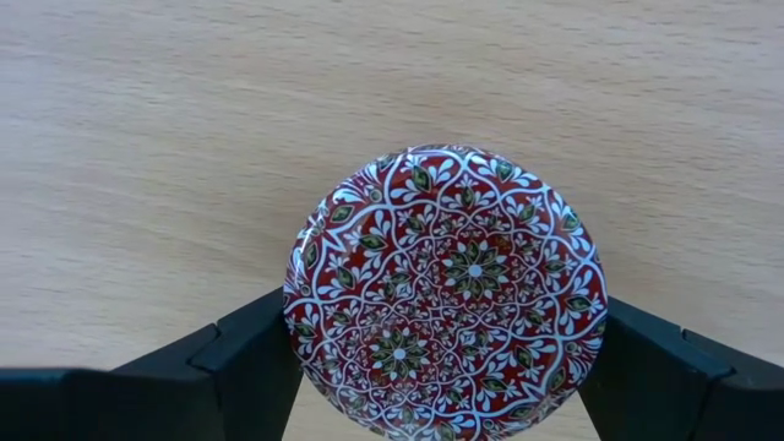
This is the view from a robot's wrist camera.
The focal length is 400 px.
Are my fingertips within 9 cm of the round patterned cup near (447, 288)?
yep
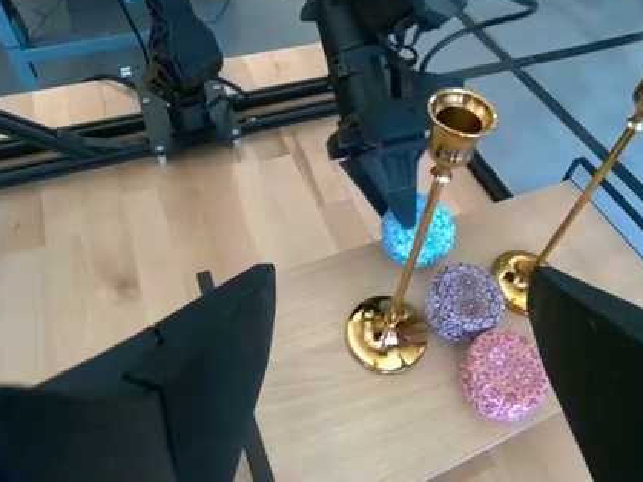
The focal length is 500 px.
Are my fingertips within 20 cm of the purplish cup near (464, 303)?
nope
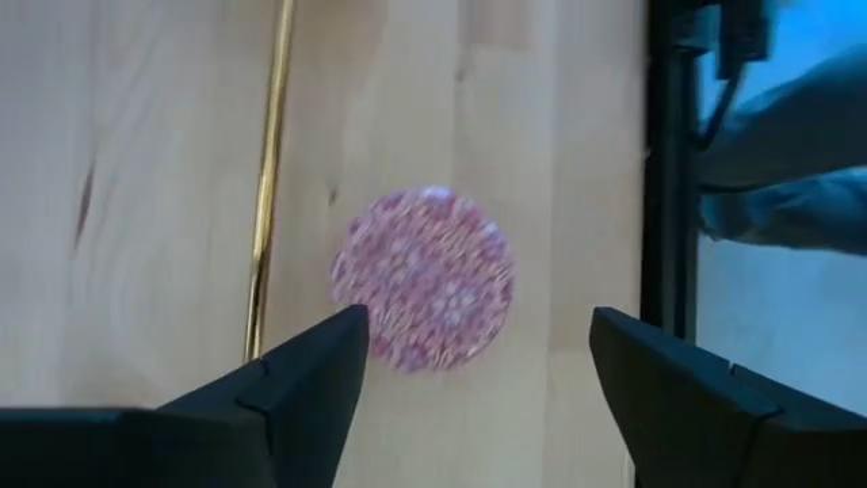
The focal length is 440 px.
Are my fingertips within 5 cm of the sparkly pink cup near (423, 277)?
yep
